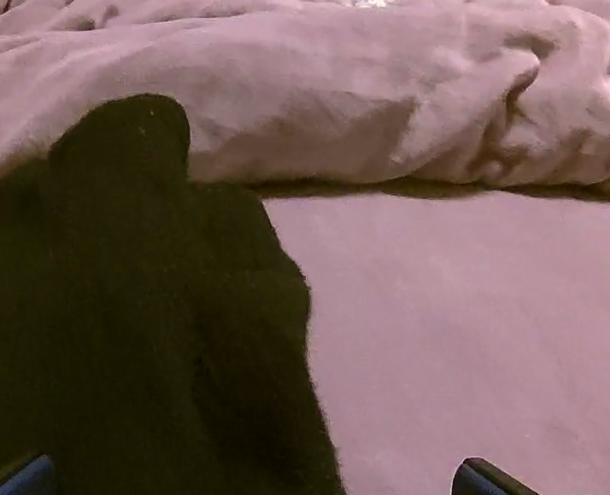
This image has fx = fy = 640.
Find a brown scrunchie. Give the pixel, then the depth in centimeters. No brown scrunchie visible.
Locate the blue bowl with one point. Not in frame.
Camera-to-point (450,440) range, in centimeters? 22.8
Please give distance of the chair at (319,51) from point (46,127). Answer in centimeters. Chair not found.
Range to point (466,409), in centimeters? 24.6
